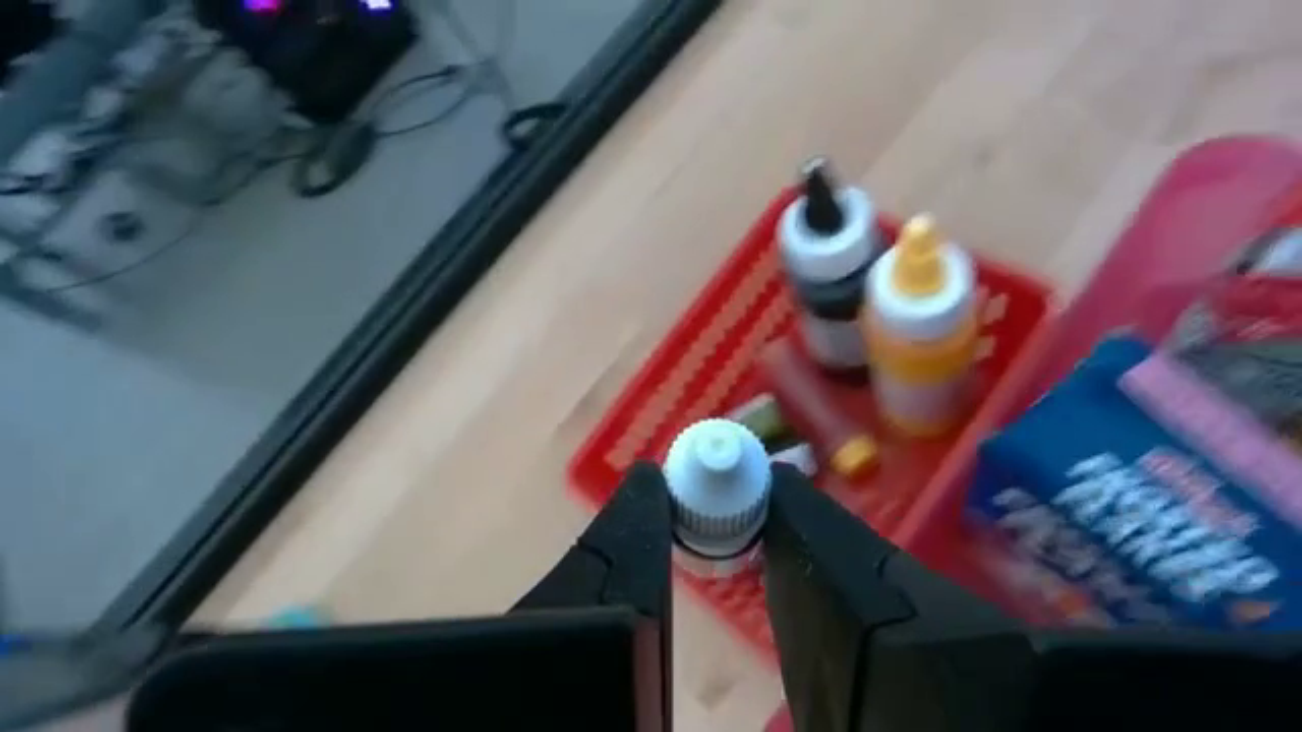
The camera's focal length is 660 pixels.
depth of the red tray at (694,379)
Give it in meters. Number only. 0.273
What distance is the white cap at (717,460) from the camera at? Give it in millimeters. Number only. 88
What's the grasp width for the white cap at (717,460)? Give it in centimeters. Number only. 1.4
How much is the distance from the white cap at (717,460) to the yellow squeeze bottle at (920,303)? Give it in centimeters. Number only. 11.9
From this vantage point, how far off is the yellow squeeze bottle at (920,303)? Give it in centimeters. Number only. 18.3
